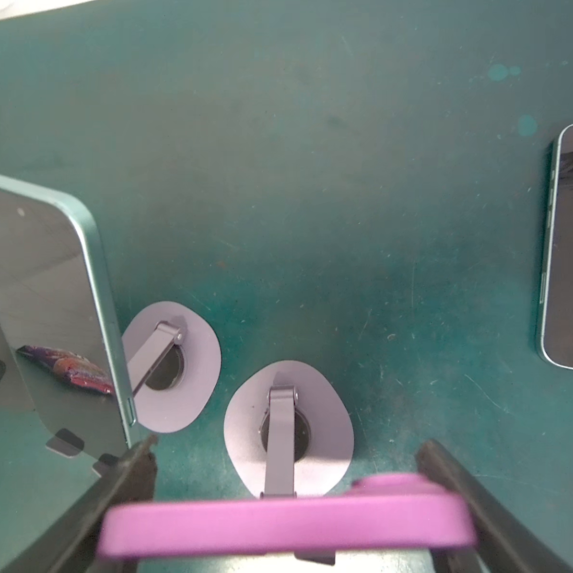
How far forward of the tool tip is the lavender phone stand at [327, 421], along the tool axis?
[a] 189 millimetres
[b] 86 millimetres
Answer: [b] 86 millimetres
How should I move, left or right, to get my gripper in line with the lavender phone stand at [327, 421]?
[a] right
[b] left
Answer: [a] right
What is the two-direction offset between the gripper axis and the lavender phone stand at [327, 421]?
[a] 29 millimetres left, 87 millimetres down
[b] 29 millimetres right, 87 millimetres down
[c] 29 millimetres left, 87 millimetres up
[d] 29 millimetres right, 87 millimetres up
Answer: [b] 29 millimetres right, 87 millimetres down
